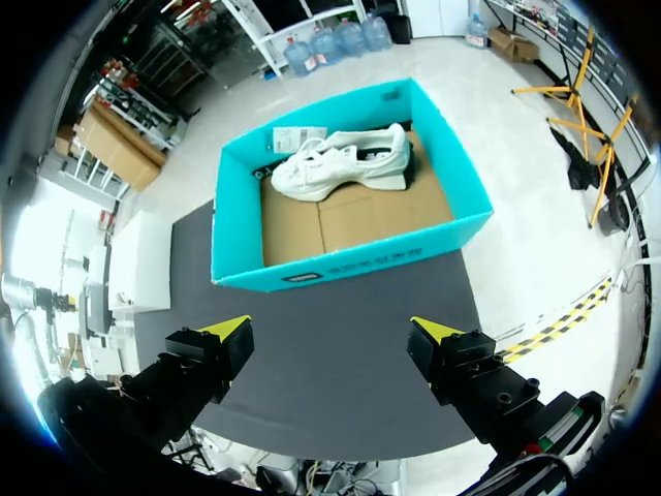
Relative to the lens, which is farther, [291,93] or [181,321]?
[291,93]

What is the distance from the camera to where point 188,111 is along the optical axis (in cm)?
276.2

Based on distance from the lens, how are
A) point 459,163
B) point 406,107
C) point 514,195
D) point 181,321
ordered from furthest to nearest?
point 514,195, point 181,321, point 406,107, point 459,163

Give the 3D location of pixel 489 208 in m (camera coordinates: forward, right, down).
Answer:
(0.212, 0.189, -0.043)

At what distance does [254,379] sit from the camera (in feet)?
1.31

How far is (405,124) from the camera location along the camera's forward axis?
16.02 inches

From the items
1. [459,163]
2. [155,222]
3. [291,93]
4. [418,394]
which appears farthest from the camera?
[291,93]

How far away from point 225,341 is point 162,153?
3769mm

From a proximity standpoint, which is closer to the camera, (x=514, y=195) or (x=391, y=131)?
(x=391, y=131)

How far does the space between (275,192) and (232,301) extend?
275mm

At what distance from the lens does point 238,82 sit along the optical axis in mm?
2406

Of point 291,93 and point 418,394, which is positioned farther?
point 291,93

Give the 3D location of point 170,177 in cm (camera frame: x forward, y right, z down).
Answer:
(222.8, -214.1, -88.5)

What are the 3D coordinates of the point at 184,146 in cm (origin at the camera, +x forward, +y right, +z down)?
(234.0, -208.3, -137.6)

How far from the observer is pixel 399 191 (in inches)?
15.87

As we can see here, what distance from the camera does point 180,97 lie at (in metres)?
2.90

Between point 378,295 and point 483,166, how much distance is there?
128.5cm

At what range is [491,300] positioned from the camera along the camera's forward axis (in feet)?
3.00

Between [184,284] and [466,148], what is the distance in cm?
165.5

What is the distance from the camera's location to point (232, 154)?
413 millimetres

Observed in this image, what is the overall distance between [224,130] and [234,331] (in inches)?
103.48

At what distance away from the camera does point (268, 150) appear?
0.43 m

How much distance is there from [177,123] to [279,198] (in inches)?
135.29
